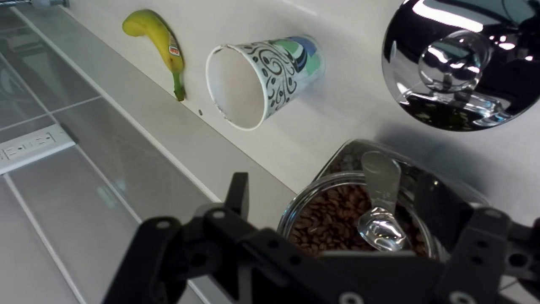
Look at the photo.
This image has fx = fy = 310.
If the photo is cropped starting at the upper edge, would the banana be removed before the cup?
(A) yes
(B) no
A
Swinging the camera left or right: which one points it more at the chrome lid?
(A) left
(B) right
B
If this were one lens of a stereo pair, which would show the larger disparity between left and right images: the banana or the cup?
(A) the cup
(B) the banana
A
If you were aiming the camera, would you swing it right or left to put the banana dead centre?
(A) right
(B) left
B
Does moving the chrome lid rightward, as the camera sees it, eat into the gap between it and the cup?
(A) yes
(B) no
B
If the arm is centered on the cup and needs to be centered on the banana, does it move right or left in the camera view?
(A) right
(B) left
B
